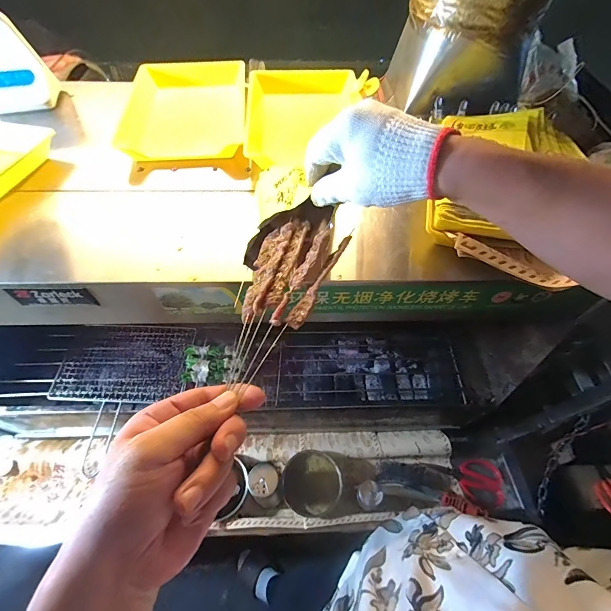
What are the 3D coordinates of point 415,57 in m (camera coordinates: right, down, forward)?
(0.188, -0.424, 0.560)

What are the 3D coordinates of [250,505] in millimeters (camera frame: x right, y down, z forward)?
(-124, 448, 733)

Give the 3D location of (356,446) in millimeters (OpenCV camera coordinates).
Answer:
(124, 347, 806)

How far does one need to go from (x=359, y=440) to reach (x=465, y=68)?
796 mm

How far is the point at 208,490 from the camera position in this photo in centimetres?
18.9

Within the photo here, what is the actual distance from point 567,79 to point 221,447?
1429mm

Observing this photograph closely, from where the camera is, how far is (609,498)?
825mm

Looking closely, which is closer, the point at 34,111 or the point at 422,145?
the point at 422,145

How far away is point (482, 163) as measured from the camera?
24.0 centimetres

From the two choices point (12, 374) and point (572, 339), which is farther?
point (12, 374)

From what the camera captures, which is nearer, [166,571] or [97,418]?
[166,571]

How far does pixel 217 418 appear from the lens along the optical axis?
0.217 meters

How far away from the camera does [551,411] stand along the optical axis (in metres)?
0.698

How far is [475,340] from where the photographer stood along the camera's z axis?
789 mm

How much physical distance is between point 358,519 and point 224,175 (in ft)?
2.423

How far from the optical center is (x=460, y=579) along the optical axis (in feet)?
0.973

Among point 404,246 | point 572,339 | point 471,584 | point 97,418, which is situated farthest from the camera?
point 97,418

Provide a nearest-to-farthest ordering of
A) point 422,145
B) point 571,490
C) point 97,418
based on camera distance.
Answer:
point 422,145
point 97,418
point 571,490

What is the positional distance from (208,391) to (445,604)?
0.911 ft

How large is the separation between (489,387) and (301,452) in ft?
1.466

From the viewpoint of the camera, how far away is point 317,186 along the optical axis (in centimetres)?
32.9

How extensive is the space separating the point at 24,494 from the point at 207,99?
0.974 metres

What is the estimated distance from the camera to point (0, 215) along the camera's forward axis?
0.465 metres
